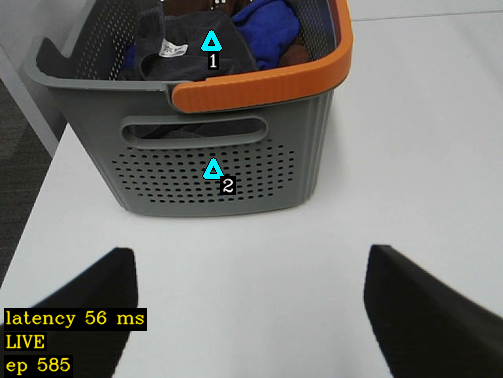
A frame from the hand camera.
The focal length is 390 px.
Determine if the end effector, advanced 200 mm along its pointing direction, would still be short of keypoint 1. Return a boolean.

true

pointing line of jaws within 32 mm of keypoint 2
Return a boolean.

false

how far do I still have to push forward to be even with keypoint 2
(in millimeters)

237 mm

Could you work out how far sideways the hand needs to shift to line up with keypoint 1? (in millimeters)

left 44 mm

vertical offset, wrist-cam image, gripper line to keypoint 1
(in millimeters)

up 52 mm

